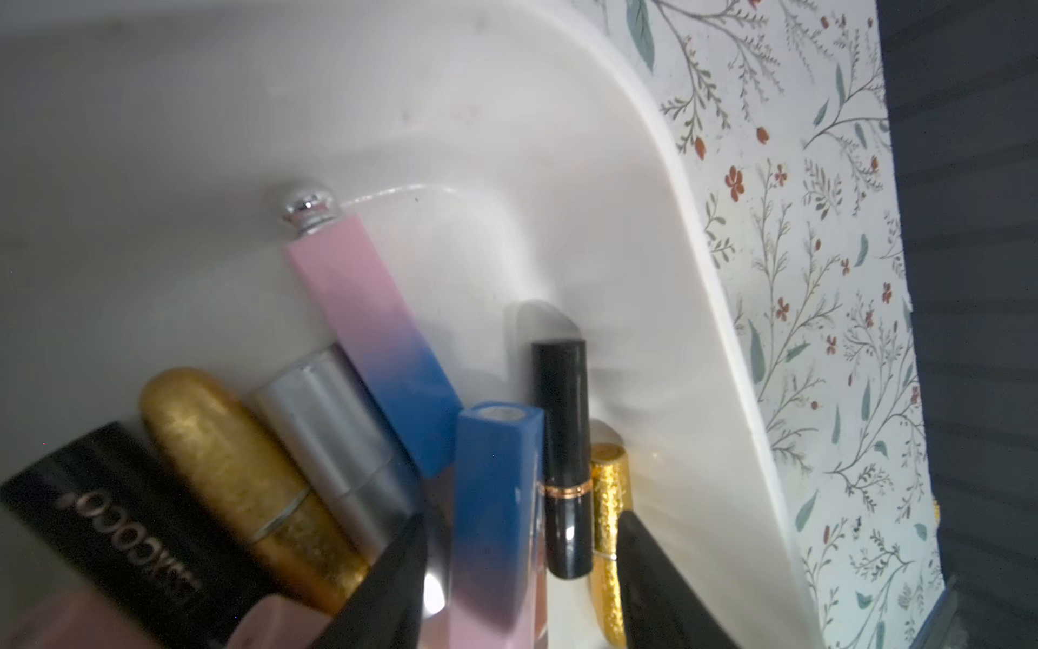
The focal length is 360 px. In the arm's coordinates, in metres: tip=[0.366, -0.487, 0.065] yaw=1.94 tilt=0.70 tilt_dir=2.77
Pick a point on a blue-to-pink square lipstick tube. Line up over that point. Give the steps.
Blue-to-pink square lipstick tube: pixel (493, 483)
Spot straight below the gripper: (518, 530)
Error right in the image ~ -0.009 m
Error up in the image ~ 0.014 m
Image right, in the arm's axes = (cos(yaw), sin(yaw)) = (cos(1.94), sin(1.94)) = (-0.361, 0.933)
Image up, in the arm's axes = (-sin(yaw), cos(yaw)) = (-0.933, -0.361)
Move = error right * image right + error up * image up = -0.009 * (-0.361, 0.933) + 0.014 * (-0.933, -0.361) = (-0.010, -0.013) m
Target = tip + move = (0.366, -0.487) + (-0.010, -0.013) = (0.356, -0.500) m
Distance to move = sqrt((-0.010)**2 + (-0.013)**2) = 0.016 m
Lined up to begin with (within 0.02 m)? 0.016 < 0.02, so yes
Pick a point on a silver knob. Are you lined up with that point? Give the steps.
Silver knob: pixel (307, 204)
Spot straight below the gripper: (518, 530)
Error right in the image ~ -0.049 m
Error up in the image ~ 0.077 m
Image right, in the arm's axes = (cos(yaw), sin(yaw)) = (cos(1.94), sin(1.94)) = (-0.361, 0.933)
Image up, in the arm's axes = (-sin(yaw), cos(yaw)) = (-0.933, -0.361)
Move = error right * image right + error up * image up = -0.049 * (-0.361, 0.933) + 0.077 * (-0.933, -0.361) = (-0.054, -0.074) m
Target = tip + move = (0.366, -0.487) + (-0.054, -0.074) = (0.312, -0.561) m
Distance to move = sqrt((-0.054)**2 + (-0.074)**2) = 0.092 m
Lined up (within 0.02 m)? 0.092 >= 0.02, so no
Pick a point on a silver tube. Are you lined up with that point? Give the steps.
Silver tube: pixel (337, 438)
Spot straight below the gripper: (518, 530)
Error right in the image ~ -0.042 m
Error up in the image ~ 0.024 m
Image right, in the arm's axes = (cos(yaw), sin(yaw)) = (cos(1.94), sin(1.94)) = (-0.361, 0.933)
Image up, in the arm's axes = (-sin(yaw), cos(yaw)) = (-0.933, -0.361)
Move = error right * image right + error up * image up = -0.042 * (-0.361, 0.933) + 0.024 * (-0.933, -0.361) = (-0.007, -0.048) m
Target = tip + move = (0.366, -0.487) + (-0.007, -0.048) = (0.359, -0.535) m
Distance to move = sqrt((-0.007)**2 + (-0.048)**2) = 0.049 m
Lined up (within 0.02 m)? 0.049 >= 0.02, so no
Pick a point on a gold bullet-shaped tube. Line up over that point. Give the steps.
Gold bullet-shaped tube: pixel (225, 449)
Spot straight below the gripper: (518, 530)
Error right in the image ~ -0.064 m
Error up in the image ~ 0.024 m
Image right, in the arm's axes = (cos(yaw), sin(yaw)) = (cos(1.94), sin(1.94)) = (-0.361, 0.933)
Image up, in the arm's axes = (-sin(yaw), cos(yaw)) = (-0.933, -0.361)
Move = error right * image right + error up * image up = -0.064 * (-0.361, 0.933) + 0.024 * (-0.933, -0.361) = (0.001, -0.068) m
Target = tip + move = (0.366, -0.487) + (0.001, -0.068) = (0.367, -0.555) m
Distance to move = sqrt(0.001**2 + (-0.068)**2) = 0.068 m
Lined up to begin with (within 0.02 m)? 0.068 >= 0.02, so no
